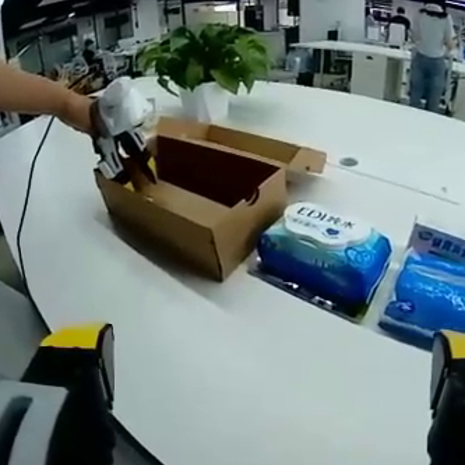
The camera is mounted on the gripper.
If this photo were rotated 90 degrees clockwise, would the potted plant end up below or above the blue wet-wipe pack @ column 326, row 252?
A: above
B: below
A
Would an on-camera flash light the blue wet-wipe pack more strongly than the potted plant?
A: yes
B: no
A
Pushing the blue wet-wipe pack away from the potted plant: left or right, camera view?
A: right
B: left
A
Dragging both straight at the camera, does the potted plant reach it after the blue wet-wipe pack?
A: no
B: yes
B
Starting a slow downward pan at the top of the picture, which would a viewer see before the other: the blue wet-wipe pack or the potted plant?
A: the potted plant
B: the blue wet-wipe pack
A
